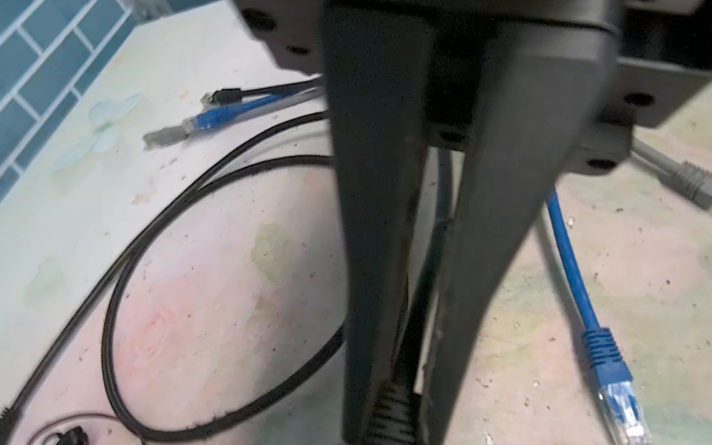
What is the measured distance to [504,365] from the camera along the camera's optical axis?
0.734 feet

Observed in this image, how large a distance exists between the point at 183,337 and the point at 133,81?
0.38 metres

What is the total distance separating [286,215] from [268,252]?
0.03 m

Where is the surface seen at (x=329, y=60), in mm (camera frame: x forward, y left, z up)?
(90, 5, 27)

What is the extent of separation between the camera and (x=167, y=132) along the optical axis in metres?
0.45

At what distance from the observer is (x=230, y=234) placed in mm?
354

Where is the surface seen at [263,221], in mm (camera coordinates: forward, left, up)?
(349, 65, 0)

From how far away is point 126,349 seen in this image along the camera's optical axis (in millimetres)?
325

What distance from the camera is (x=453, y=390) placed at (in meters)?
0.09

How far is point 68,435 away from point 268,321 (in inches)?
4.75

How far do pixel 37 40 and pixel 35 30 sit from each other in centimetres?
1.0

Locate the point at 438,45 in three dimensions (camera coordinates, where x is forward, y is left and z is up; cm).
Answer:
(9.6, -1.6, 3.2)

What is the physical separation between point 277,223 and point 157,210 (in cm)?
12.8

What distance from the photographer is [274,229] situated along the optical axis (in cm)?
33.9

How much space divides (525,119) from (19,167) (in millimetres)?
644

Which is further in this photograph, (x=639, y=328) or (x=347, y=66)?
(x=639, y=328)

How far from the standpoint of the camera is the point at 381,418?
102mm

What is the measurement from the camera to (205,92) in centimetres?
49.7

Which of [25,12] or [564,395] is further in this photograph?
[25,12]

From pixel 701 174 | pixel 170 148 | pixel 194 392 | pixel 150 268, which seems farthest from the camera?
pixel 170 148

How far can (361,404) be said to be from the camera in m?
0.10

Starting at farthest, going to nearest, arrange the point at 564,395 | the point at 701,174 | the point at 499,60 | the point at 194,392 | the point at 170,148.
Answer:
the point at 170,148 → the point at 194,392 → the point at 701,174 → the point at 564,395 → the point at 499,60
